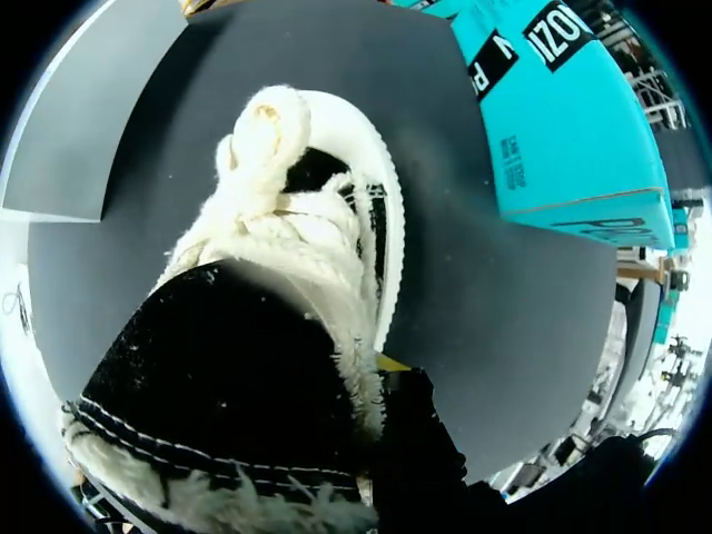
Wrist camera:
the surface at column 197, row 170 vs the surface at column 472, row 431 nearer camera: surface at column 197, row 170
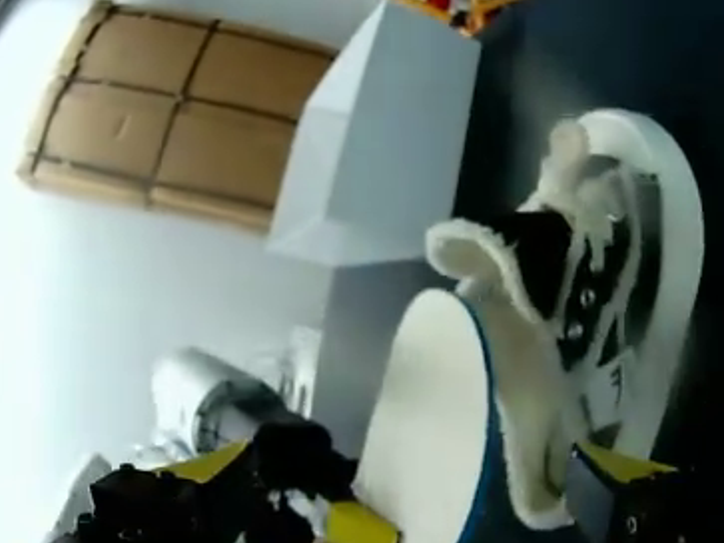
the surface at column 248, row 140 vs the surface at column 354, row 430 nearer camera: surface at column 354, row 430
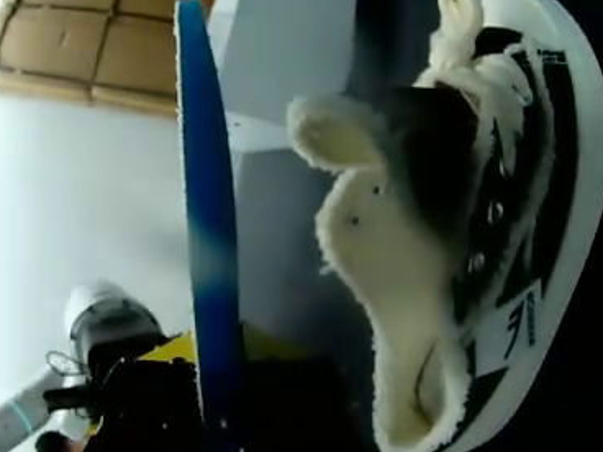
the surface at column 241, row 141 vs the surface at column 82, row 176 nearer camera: surface at column 241, row 141
